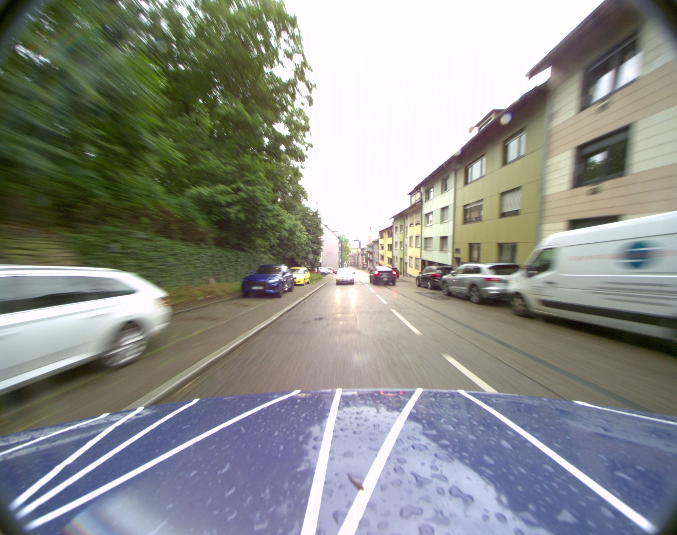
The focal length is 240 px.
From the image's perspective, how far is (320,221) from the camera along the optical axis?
28368 mm

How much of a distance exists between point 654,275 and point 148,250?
1239 cm

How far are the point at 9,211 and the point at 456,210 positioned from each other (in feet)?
70.7

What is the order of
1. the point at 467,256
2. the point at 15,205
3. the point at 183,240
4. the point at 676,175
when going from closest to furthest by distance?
the point at 15,205
the point at 676,175
the point at 183,240
the point at 467,256

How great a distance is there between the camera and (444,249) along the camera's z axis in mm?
21649

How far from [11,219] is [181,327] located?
4317 mm

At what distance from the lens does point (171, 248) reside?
8.94m

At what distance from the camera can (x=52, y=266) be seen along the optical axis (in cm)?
551

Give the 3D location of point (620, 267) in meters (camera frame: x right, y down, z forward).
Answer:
(5.32, -0.05, 4.51)

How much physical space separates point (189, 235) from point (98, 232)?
388cm

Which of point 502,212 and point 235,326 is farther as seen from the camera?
point 502,212

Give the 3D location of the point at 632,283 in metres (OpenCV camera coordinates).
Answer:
(5.28, 0.24, 4.29)

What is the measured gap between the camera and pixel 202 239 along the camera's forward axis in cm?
1069

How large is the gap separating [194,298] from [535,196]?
1528 cm

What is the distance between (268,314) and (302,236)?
1467cm

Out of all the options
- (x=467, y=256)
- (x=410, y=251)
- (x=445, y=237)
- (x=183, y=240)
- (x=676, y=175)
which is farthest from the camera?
(x=410, y=251)

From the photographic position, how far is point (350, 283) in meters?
23.1

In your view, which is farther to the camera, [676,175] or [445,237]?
[445,237]

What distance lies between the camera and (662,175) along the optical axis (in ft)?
21.1

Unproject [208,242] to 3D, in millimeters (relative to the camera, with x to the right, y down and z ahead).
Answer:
(-6375, -1318, 11511)

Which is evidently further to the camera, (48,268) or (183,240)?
(183,240)

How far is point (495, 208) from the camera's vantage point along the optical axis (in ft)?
45.1

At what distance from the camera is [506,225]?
1283 centimetres
